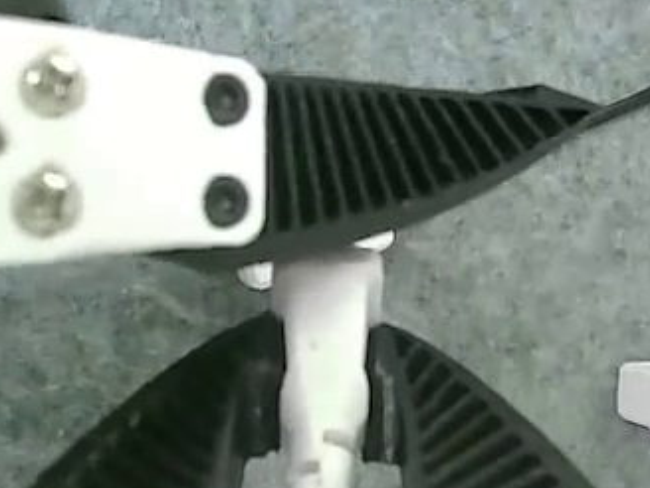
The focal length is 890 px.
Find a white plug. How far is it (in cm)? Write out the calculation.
Pixel: (325, 389)
Edge pixels: (280, 411), (367, 411)
Apparent size = 367 - 280 = 87 px
Real size ≈ 1.2 cm
Depth = focal length * real size / apparent size = 890 * 1.2 / 87 = 12.3 cm
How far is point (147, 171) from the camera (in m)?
0.079
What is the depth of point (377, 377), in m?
0.121
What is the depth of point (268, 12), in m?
0.288
